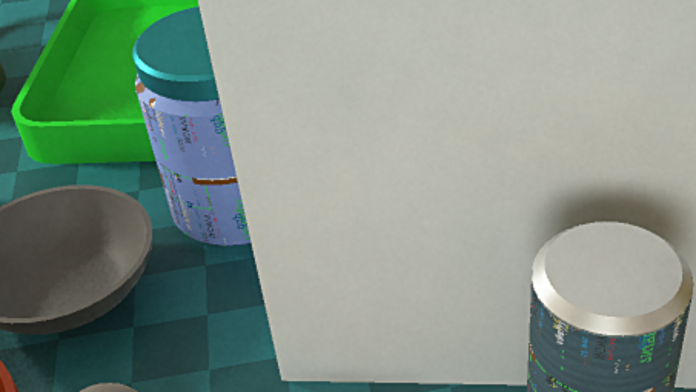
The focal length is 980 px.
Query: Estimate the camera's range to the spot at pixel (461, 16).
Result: 32.9 cm.
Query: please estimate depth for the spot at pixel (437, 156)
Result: 36.8 cm.
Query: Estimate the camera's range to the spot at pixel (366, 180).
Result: 38.0 cm.
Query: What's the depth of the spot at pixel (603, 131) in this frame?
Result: 35.2 cm.
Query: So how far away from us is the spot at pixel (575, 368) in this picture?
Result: 31.5 cm.
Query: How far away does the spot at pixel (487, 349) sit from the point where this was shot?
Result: 43.6 cm.
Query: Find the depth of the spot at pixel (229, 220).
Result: 52.4 cm.
